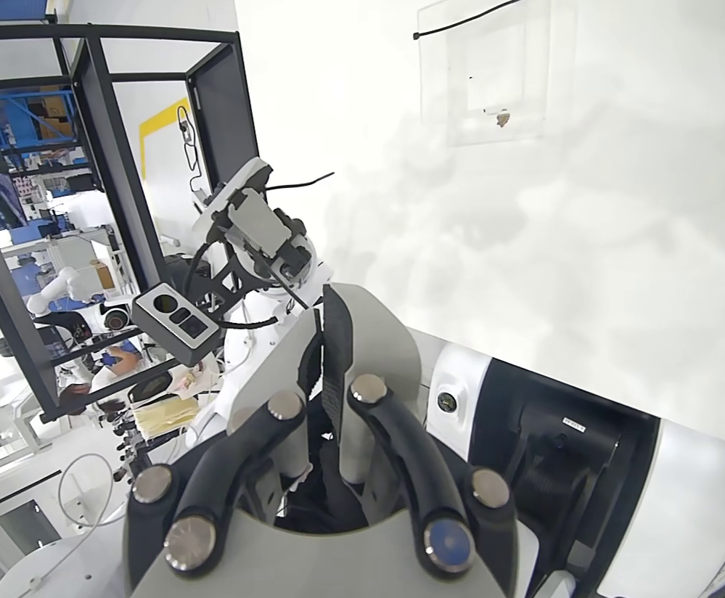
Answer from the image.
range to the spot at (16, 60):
2519 millimeters.
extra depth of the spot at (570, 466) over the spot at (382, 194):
296 millimeters.
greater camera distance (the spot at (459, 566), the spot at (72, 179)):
The spot at (72, 179).
